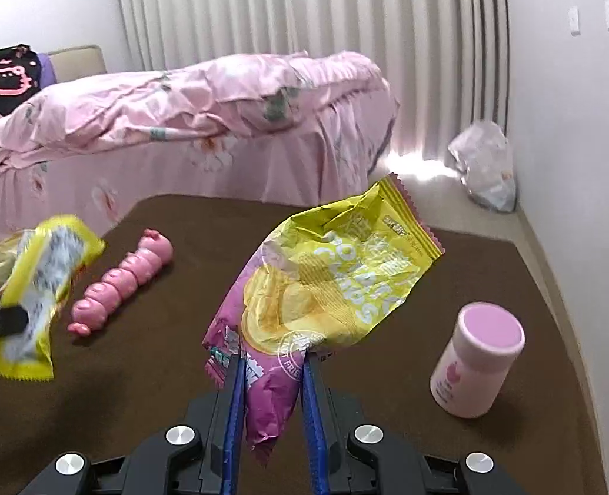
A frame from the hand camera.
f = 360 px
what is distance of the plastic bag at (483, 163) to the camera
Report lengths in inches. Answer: 64.0 in, roughly.
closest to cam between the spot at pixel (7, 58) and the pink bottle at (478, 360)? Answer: The pink bottle at (478, 360) is closer to the camera.
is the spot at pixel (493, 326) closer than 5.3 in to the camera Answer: Nope
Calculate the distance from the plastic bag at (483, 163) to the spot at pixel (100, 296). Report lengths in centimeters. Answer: 178.1 cm
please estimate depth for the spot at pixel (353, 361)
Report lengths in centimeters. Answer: Its depth is about 27.2 cm.
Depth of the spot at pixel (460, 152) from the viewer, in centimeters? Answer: Maybe 171.1 cm.
